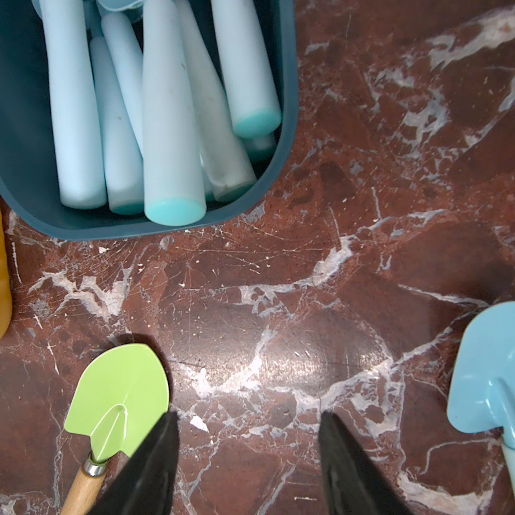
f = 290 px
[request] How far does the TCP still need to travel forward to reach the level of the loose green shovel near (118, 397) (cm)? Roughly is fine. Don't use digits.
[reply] Ten centimetres.
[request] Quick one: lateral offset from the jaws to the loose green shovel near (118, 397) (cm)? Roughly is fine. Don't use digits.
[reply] Left by eleven centimetres.
